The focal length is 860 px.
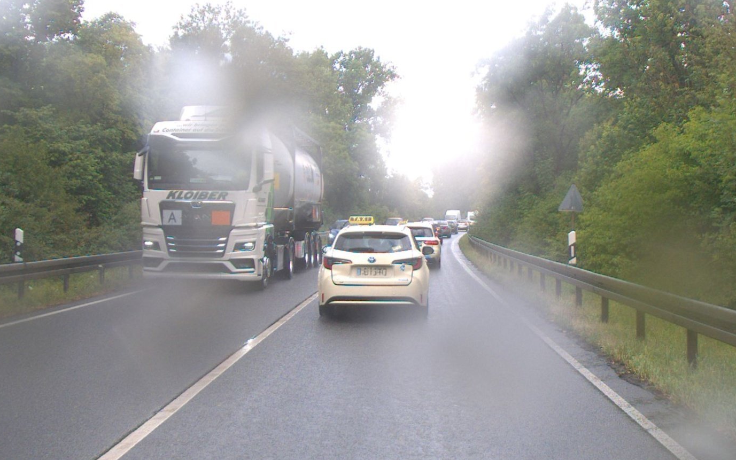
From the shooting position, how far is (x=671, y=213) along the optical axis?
1703 centimetres

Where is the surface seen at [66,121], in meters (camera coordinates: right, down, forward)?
(-9.85, -3.40, 28.62)

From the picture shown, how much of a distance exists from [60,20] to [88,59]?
1428 mm

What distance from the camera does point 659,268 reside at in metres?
17.1

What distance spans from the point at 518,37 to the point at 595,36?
786 cm

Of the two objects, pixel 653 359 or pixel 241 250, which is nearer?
pixel 653 359

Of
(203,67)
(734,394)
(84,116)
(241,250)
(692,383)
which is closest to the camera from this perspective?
(734,394)

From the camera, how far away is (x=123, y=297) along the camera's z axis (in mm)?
17452

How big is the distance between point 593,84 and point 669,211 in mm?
25272

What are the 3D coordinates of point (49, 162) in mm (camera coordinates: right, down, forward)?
(-8137, -1645, 22421)

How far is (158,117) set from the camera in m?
36.7

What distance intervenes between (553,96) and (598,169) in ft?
68.4

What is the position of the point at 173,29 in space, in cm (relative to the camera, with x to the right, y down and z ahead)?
(-1125, -1108, 5044)

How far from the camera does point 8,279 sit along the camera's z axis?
14.9 metres

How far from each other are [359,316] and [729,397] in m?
7.88

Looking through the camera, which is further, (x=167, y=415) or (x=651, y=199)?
(x=651, y=199)

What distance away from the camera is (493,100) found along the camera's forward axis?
44.3m

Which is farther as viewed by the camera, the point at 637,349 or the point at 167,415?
the point at 637,349

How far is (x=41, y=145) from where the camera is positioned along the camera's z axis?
21491 mm

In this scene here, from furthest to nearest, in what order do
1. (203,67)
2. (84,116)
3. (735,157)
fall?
(203,67) > (84,116) > (735,157)

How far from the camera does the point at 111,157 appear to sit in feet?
92.5

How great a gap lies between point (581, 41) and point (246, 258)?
2782 centimetres

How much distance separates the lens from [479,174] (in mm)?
77606
